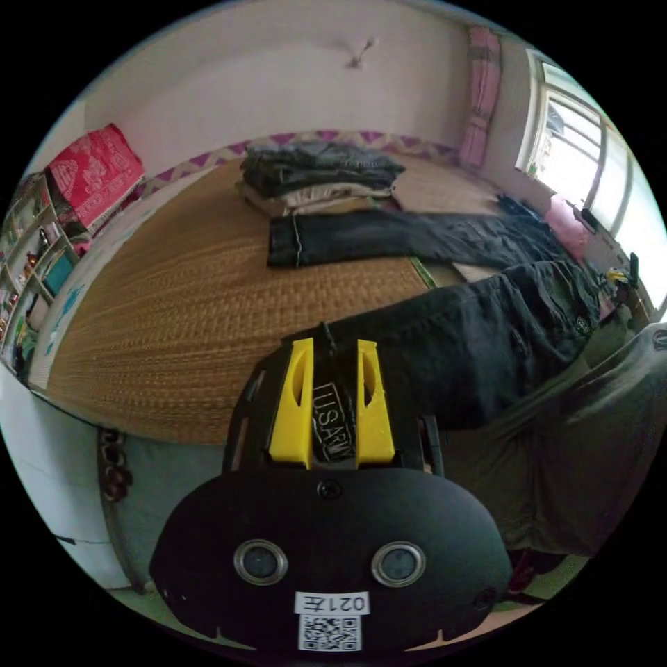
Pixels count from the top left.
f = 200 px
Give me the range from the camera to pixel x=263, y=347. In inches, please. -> Approximately 8.0 inches.
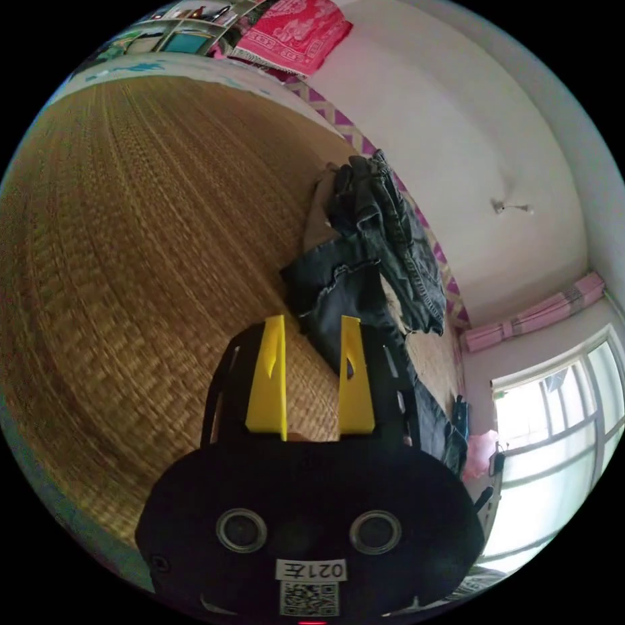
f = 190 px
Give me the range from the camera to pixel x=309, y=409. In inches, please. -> Approximately 7.0 inches.
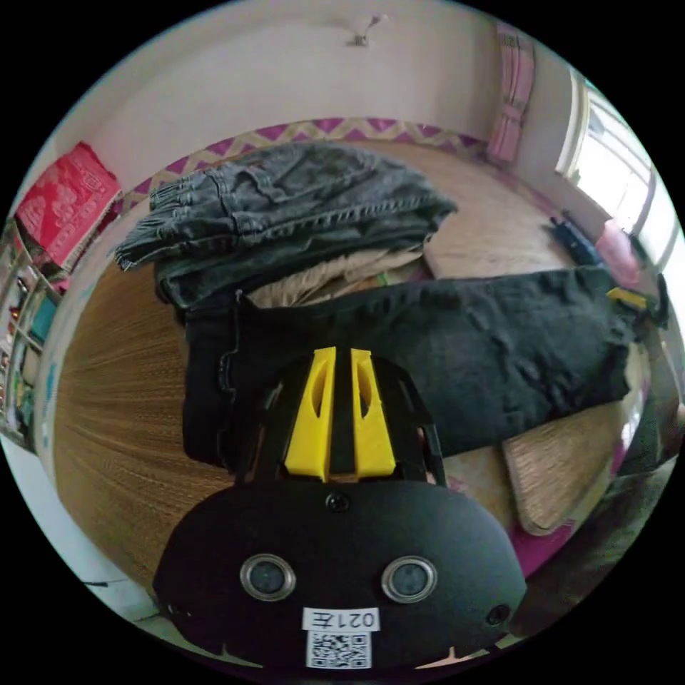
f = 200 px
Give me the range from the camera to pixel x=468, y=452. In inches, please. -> Approximately 7.0 inches.
